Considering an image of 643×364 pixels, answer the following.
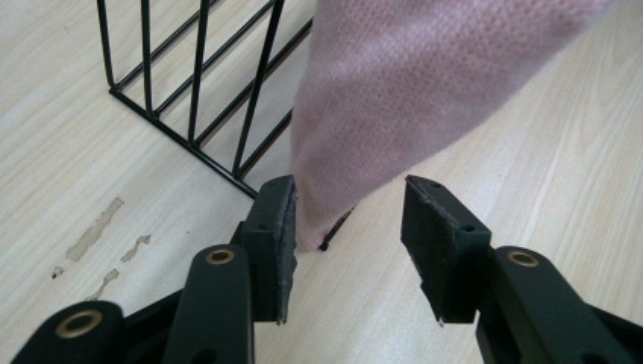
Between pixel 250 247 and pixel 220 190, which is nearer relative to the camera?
pixel 250 247

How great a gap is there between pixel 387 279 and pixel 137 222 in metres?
0.144

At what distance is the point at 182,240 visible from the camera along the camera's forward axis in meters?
0.182

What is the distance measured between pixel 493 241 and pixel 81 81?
0.274 m

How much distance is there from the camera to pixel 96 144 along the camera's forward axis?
0.635 feet

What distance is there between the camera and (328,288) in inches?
7.15

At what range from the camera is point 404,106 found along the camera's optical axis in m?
0.074

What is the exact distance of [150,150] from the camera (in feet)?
0.641

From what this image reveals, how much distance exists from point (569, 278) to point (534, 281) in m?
0.174

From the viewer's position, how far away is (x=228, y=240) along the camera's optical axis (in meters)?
0.184

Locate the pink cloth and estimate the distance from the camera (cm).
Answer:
(395,99), 7.4 cm

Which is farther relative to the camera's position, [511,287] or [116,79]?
[116,79]

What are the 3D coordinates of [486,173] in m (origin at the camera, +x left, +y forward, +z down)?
(-0.105, 0.210, -0.006)

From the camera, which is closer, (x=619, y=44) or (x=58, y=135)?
(x=58, y=135)

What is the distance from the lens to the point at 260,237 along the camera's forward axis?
0.074 meters

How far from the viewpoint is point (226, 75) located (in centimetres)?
21.5

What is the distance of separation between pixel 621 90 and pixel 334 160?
26.6 centimetres

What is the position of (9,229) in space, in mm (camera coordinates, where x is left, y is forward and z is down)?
(168, 176, 26)
